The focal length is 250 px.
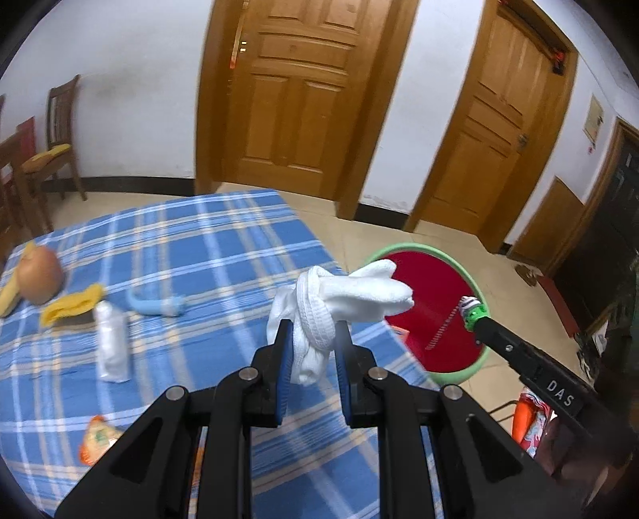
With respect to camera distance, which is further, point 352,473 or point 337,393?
point 337,393

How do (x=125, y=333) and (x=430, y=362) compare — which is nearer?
(x=125, y=333)

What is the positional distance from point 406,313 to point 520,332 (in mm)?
1228

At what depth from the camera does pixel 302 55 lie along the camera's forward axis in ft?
3.215

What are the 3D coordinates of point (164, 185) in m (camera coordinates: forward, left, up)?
(1.258, 0.943, 0.490)

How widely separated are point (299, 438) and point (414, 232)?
62.76 inches

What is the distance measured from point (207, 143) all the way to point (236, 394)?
1.370 m

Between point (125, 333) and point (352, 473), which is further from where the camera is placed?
point (125, 333)

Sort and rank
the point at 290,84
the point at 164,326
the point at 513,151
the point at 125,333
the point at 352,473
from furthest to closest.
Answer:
the point at 513,151 → the point at 290,84 → the point at 164,326 → the point at 125,333 → the point at 352,473

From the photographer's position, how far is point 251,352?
0.205 metres

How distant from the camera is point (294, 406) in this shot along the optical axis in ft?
0.582

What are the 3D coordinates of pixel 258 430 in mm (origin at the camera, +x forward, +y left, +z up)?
(155, 45, -130)

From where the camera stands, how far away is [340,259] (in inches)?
47.27

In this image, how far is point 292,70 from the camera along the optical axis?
104.8 centimetres

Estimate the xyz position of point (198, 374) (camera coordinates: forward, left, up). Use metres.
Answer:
(0.176, 0.100, -0.094)

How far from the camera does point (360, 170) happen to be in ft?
4.126

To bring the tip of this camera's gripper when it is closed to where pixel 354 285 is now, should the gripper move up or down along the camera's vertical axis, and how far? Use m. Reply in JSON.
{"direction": "up", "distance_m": 0.025}

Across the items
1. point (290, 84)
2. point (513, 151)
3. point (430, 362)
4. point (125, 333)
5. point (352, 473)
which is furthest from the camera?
point (513, 151)

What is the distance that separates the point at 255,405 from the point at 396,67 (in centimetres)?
132.2

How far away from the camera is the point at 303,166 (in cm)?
146.1

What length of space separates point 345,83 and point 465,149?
90.2cm

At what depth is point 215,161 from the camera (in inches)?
50.17

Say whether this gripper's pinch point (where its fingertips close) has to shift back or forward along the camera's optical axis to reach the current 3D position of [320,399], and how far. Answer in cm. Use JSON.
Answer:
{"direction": "forward", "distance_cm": 5.6}

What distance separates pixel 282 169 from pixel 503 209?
5.582 feet

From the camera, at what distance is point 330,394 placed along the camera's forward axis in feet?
0.627

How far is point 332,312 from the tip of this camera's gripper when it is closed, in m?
0.025

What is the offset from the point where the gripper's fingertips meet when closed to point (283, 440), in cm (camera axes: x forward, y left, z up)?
(2.2, 2.5, -10.2)
